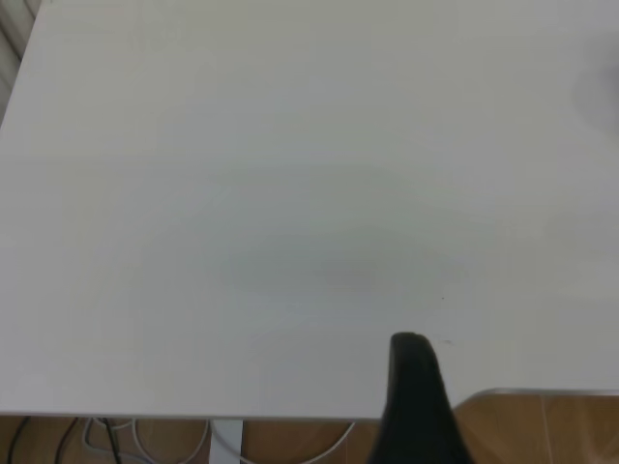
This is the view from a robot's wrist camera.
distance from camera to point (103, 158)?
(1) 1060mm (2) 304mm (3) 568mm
3
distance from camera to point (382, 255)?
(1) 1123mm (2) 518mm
2
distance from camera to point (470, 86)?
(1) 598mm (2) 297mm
1
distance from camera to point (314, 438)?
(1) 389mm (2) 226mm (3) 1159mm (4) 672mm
3
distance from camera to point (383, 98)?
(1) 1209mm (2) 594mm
2
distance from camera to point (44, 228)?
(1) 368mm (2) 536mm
2
